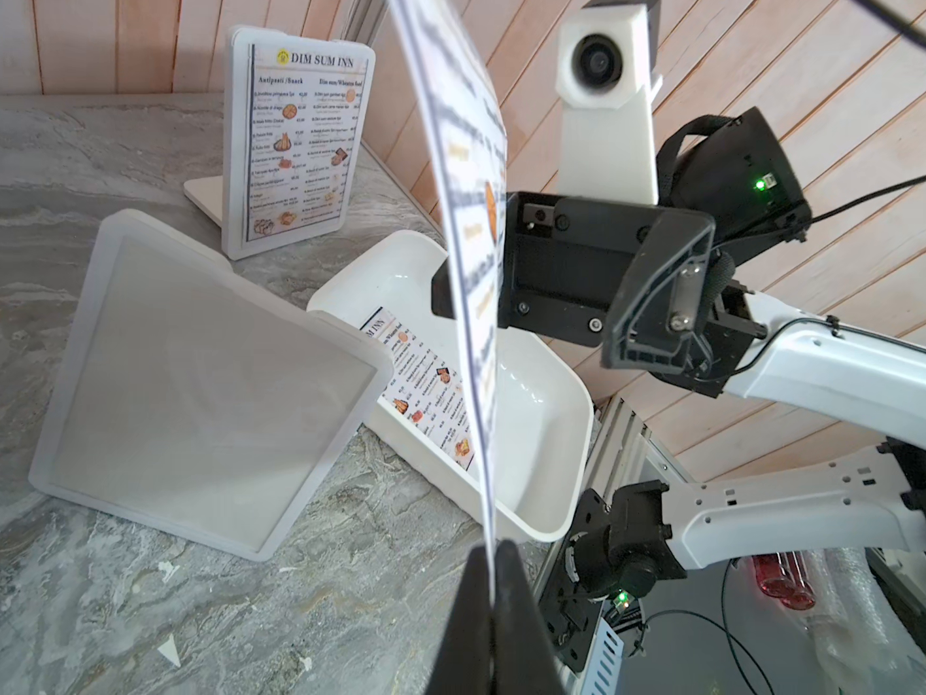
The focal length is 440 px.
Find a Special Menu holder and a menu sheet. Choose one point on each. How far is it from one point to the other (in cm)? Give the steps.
Special Menu holder: at (297, 82), depth: about 42.4 cm
Menu sheet: at (428, 58), depth: about 5.7 cm
Difference across the image: about 25.2 cm
Depth difference = 42.4 - 5.7 = 36.7 cm
Total distance = sqrt(difference across the image^2 + depth difference^2) = sqrt(25.2^2 + 36.7^2) = 44.5 cm
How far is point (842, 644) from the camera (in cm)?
68.4
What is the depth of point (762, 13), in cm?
52.4
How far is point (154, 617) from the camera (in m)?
0.30
